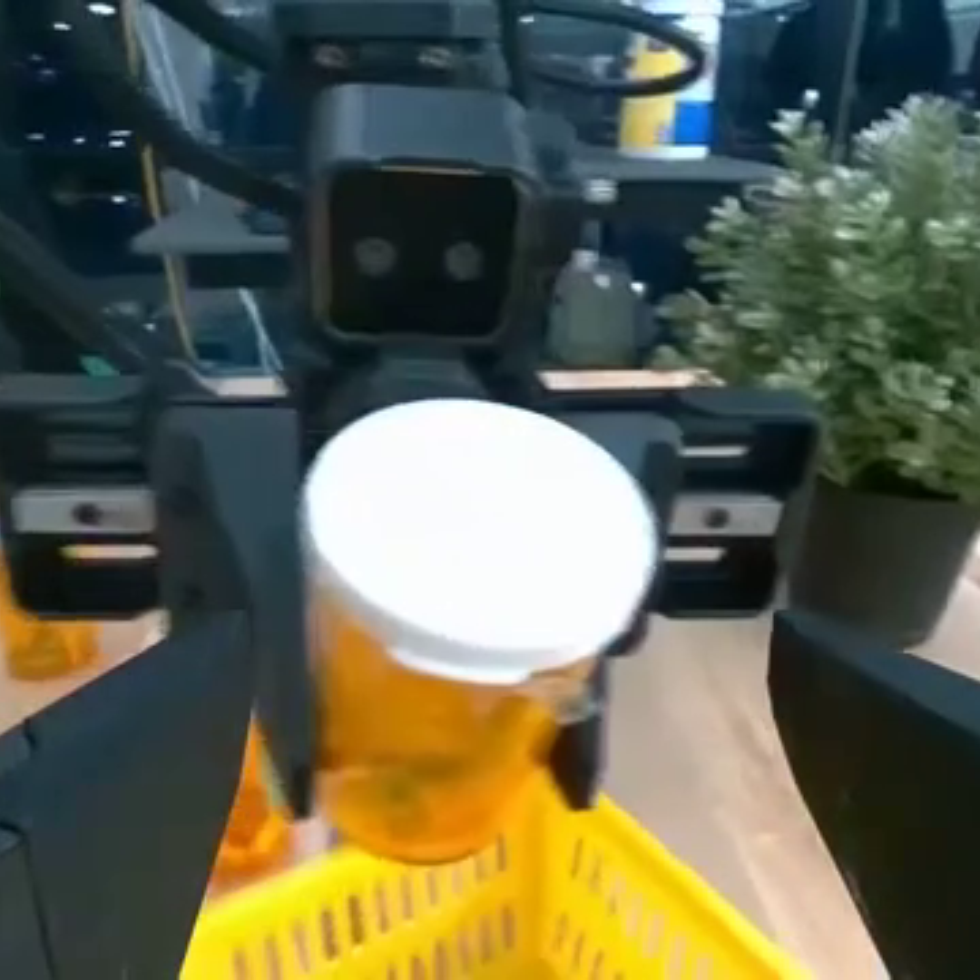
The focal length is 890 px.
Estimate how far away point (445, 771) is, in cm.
12.3
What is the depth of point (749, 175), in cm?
106.2
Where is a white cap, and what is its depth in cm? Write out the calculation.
Position in the image: (483, 545)
Edges: (306, 541), (657, 541)
Span in pixels = 657 - 306 = 351 px
Physical span ~ 4.5 cm
Depth = focal length * physical span / span in pixels = 890 * 4.5 / 351 = 11.4 cm
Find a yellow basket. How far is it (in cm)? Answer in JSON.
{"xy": [573, 902], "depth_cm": 22.5}
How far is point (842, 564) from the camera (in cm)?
36.9
